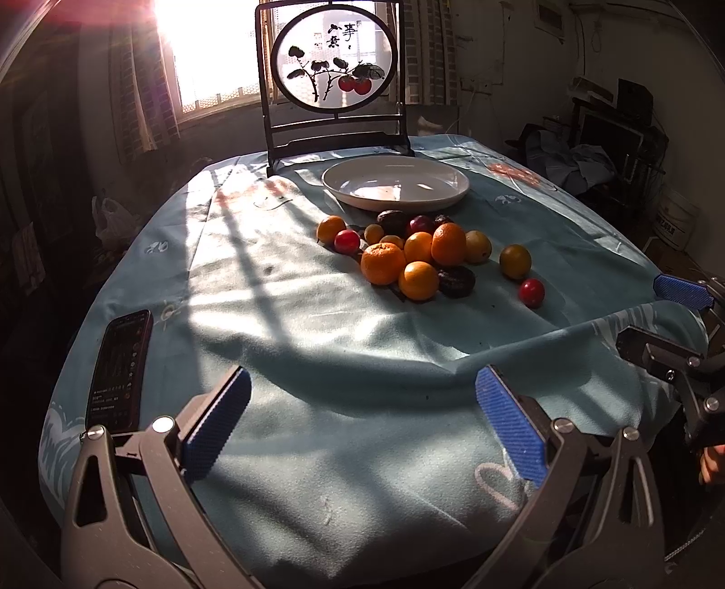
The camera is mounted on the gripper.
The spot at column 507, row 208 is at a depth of 40.6 centimetres.
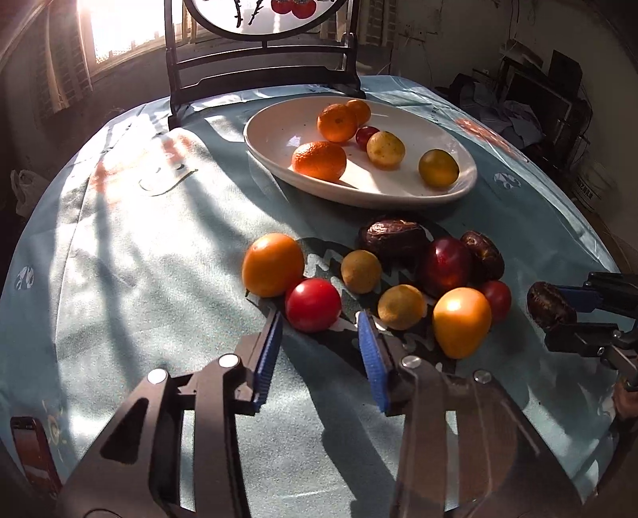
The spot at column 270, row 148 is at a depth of 24.0 centimetres.
